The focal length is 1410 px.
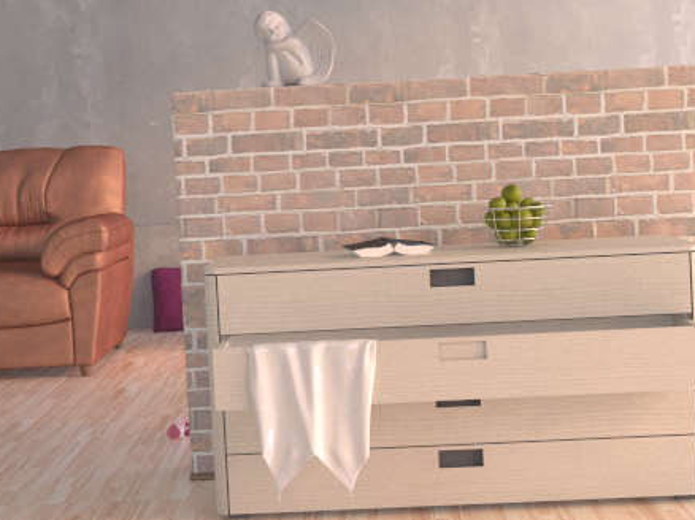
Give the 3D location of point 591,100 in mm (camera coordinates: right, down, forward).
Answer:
(650, -427, 3773)

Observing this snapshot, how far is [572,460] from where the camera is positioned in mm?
3387

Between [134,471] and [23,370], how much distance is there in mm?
2208

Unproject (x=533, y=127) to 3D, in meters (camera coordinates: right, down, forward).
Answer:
(0.50, -0.36, 3.78)

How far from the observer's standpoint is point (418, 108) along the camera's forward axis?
12.4 ft

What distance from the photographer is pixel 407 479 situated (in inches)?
133

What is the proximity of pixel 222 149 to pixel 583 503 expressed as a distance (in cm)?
131

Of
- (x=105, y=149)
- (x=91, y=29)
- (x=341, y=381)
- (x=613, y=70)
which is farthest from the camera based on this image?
(x=91, y=29)

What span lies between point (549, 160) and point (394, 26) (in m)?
3.73

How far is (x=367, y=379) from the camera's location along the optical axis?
3.14m

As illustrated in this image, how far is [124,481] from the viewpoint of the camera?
3.88 meters

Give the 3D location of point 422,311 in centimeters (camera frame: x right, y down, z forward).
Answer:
(18, 12, 336)

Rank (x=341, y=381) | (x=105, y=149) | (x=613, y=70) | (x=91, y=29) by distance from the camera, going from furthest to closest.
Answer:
(x=91, y=29)
(x=105, y=149)
(x=613, y=70)
(x=341, y=381)

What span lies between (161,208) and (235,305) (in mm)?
4172

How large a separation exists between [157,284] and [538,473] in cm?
408

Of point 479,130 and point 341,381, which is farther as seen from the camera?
point 479,130

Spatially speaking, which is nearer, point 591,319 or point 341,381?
point 341,381

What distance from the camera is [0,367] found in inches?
226

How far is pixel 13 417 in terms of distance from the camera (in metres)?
4.92

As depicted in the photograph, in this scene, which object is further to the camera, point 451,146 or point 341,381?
point 451,146

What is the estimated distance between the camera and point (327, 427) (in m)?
3.16

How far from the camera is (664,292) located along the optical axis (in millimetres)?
3355

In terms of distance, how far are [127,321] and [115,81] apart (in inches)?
58.3
